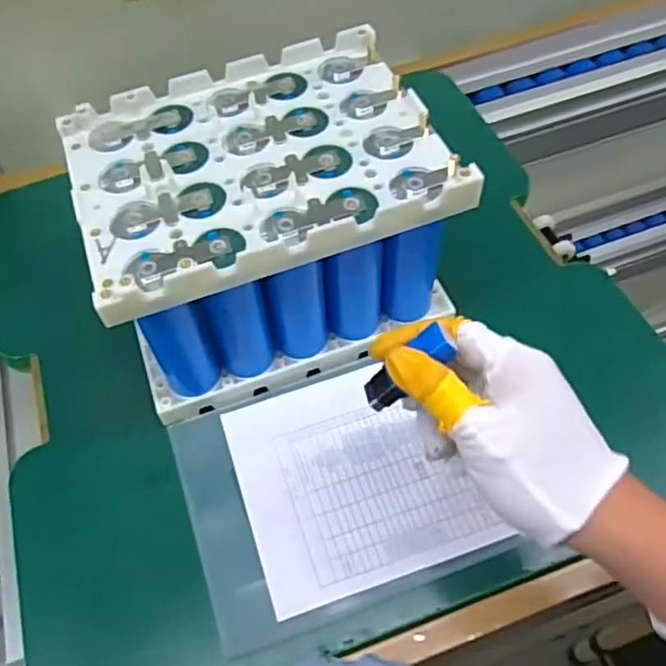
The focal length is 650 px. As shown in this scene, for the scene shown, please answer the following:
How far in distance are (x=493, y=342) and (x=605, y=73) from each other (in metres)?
0.61

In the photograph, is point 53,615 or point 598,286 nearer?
point 53,615

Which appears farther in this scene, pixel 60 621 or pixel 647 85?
pixel 647 85

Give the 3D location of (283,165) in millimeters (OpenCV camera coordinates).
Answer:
(-32, -108, 418)

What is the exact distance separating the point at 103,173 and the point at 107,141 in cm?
4.4

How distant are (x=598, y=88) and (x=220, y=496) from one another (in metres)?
0.67

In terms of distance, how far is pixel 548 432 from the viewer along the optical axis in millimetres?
318

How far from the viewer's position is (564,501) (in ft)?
0.99

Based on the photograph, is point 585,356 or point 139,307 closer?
point 139,307

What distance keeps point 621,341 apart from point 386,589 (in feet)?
0.89

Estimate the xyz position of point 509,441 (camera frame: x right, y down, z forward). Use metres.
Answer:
(0.083, 0.051, 0.312)

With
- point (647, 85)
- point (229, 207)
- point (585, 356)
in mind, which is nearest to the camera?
point (229, 207)

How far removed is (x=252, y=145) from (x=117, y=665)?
0.35m

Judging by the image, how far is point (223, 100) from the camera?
1.520ft

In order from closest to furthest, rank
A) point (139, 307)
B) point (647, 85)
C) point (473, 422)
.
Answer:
point (473, 422)
point (139, 307)
point (647, 85)

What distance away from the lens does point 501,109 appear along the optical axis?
763mm

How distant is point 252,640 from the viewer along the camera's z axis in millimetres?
402

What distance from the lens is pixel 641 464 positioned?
1.639 feet

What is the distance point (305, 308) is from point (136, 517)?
188mm

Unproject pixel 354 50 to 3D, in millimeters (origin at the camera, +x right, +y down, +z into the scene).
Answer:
(16, -212, 486)

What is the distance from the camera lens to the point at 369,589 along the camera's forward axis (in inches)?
16.50

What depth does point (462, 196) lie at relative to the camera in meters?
0.40

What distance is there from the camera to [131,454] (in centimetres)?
47.7
